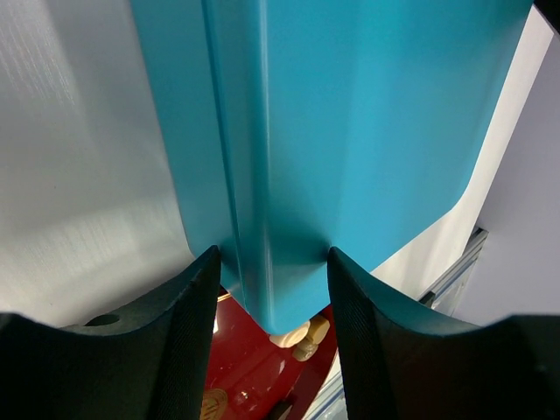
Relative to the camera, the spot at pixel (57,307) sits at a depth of 14.9 cm.
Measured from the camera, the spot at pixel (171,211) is 16.7 cm away.
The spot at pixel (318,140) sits 10.8 cm from the camera.
